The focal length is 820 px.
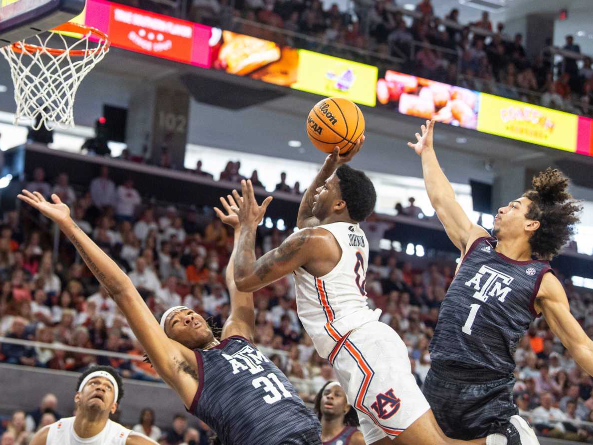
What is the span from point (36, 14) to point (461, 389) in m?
3.09

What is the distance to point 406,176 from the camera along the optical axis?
2336 cm

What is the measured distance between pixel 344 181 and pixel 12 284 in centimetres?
750

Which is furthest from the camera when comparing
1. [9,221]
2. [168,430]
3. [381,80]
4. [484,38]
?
[484,38]

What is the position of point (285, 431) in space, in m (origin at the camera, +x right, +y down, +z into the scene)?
(-0.06, 1.02, 3.99)

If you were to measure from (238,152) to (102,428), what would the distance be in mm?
16706

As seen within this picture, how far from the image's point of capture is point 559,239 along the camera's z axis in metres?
4.46

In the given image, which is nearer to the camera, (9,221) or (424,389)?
(424,389)

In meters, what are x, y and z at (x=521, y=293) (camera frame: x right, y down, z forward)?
(1.18, 0.37, 4.28)

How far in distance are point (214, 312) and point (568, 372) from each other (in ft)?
20.9

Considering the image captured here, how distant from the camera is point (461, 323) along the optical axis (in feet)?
14.2

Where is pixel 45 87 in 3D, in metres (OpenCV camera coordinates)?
(-1.91, -1.03, 6.21)

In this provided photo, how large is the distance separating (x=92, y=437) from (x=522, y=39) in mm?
17845

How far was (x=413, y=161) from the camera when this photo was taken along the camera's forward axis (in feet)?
70.4

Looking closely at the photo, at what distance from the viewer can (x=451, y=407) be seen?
430cm

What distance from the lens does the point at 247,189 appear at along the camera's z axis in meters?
4.64

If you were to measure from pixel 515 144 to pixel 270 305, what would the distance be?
7486 mm

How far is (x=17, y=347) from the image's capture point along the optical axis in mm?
9841

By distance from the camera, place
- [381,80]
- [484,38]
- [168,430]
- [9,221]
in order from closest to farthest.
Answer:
[168,430] < [9,221] < [381,80] < [484,38]

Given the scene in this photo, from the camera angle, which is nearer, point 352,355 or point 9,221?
point 352,355

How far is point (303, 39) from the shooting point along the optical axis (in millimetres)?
14938

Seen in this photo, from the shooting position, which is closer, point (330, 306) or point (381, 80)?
point (330, 306)

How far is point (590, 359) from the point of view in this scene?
4040 millimetres
